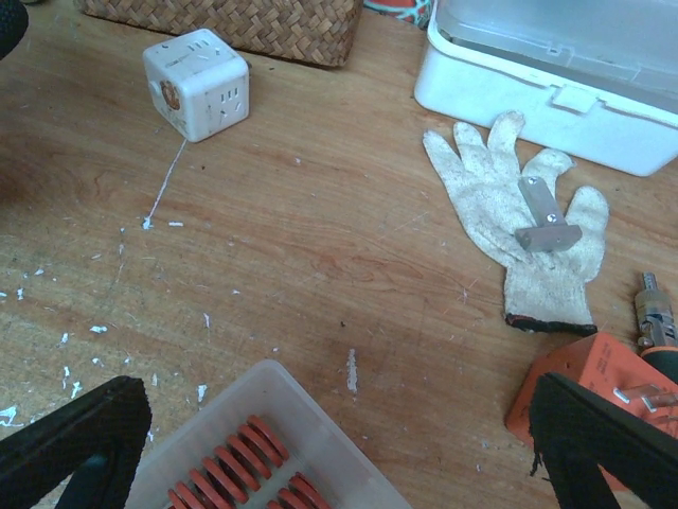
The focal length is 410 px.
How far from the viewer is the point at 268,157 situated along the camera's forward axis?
33.6 cm

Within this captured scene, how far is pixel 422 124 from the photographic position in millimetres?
390

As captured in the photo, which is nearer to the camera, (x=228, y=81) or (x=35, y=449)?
(x=35, y=449)

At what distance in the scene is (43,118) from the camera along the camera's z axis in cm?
31.7

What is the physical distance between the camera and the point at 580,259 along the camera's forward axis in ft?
1.066

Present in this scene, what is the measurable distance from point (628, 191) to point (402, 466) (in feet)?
1.124

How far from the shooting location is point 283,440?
0.730 ft

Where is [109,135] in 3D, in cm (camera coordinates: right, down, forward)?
(-17.7, -9.2, 31.9)

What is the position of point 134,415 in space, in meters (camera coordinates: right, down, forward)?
(-0.044, 0.036, 0.090)

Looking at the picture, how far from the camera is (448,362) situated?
0.272 meters

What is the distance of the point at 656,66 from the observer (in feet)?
1.047

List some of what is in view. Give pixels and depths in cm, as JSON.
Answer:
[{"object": "small grey metal bracket", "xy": [543, 218], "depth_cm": 33.9}, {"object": "wicker basket", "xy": [244, 22], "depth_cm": 36.3}, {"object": "white work glove", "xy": [519, 223], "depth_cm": 33.9}, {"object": "white lidded box", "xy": [552, 85], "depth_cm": 34.2}, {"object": "wooden counter", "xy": [317, 244], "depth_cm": 30.1}, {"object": "small translucent tray", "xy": [279, 385], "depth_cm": 18.5}]

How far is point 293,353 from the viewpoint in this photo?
25.7cm

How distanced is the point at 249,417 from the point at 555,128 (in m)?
0.361

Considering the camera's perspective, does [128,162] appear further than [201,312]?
Yes

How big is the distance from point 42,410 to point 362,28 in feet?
1.479

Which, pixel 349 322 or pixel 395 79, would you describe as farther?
pixel 395 79

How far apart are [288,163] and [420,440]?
0.224 m
